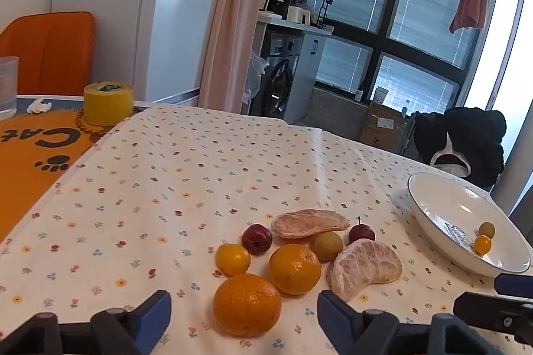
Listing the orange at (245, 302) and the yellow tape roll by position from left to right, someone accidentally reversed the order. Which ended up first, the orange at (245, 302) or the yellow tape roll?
The orange.
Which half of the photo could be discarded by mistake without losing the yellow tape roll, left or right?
Right.
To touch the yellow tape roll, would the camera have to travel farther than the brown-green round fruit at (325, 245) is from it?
Yes.
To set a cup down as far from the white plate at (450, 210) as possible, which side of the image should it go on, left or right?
Left.
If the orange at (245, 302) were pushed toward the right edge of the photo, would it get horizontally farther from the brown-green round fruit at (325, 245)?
No.
